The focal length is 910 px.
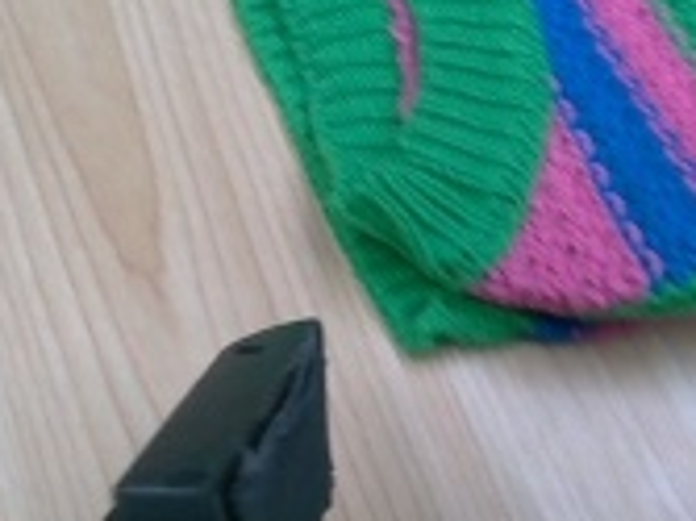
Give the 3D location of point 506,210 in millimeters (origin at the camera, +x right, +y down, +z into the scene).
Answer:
(27, -9, 153)

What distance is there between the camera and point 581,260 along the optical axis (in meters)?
0.148

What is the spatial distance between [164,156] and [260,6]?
0.036 m

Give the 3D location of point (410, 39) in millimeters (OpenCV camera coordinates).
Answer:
(12, -41, 172)

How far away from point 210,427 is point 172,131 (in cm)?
10.1

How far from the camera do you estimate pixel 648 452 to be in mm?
143

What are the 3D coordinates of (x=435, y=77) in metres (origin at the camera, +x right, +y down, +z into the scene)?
(0.016, -0.033, 0.167)

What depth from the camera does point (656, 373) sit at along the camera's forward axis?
150 millimetres

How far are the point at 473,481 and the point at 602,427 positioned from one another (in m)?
0.024

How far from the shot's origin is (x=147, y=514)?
0.226 ft

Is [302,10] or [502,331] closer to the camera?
[502,331]

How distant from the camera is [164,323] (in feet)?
0.502

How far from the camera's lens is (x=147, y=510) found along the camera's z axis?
0.226 feet

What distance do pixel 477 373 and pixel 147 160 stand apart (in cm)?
6.9

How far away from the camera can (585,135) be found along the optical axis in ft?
0.527

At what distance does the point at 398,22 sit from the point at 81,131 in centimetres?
6.0

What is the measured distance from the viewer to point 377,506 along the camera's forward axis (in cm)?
14.0

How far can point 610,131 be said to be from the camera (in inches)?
6.35

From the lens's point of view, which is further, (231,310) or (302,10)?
(302,10)

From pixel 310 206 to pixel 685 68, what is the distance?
0.076m
